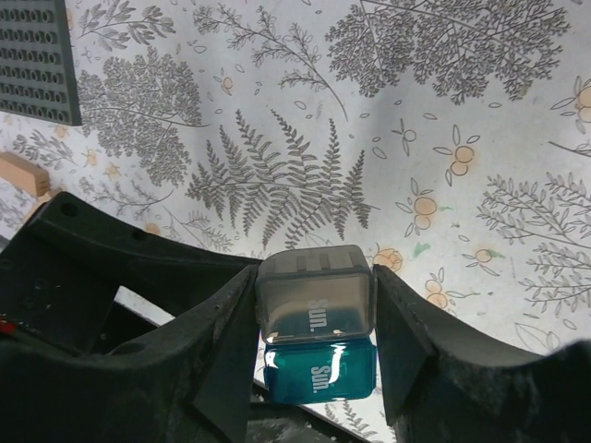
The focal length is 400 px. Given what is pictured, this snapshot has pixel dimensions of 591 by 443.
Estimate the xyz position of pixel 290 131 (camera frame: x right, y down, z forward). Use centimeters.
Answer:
(-0.3, -5.9, 26.3)

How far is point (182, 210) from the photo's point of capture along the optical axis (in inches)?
13.33

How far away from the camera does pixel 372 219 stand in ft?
0.819

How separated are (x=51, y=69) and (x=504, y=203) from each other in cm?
38.0

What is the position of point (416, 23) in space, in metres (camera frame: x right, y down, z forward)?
(0.063, -0.103, 0.204)

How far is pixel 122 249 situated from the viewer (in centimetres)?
18.6

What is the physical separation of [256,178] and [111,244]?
0.405ft

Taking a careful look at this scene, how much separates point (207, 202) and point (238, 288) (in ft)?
0.696

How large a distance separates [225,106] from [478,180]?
6.88 inches

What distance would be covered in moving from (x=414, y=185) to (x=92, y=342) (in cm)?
18.2

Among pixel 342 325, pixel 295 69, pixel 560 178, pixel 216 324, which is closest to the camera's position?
pixel 216 324

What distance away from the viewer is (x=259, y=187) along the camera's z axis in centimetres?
28.9

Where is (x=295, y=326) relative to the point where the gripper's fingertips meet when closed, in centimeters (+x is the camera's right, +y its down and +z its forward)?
(-0.8, 1.6, -1.3)

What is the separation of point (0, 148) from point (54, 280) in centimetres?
38.1

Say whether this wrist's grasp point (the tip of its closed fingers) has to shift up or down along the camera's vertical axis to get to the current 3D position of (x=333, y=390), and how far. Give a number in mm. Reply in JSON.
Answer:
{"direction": "down", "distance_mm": 41}

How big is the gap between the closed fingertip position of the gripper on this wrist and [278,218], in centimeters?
14.2

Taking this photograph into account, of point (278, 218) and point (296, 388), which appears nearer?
point (296, 388)

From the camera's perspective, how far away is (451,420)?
0.197 ft

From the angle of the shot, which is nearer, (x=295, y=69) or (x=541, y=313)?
(x=541, y=313)

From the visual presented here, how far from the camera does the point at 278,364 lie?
140mm

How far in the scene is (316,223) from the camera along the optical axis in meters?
0.273

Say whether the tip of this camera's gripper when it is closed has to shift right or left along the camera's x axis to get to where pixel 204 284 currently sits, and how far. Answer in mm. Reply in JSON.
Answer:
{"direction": "left", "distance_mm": 52}

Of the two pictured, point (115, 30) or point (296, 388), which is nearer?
point (296, 388)

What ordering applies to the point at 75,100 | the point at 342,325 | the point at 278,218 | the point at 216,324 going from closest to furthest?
the point at 216,324 → the point at 342,325 → the point at 278,218 → the point at 75,100

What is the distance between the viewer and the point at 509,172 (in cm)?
20.1

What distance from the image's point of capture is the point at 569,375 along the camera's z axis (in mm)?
36

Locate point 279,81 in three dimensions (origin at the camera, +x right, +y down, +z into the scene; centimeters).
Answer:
(-1.0, -8.9, 25.7)
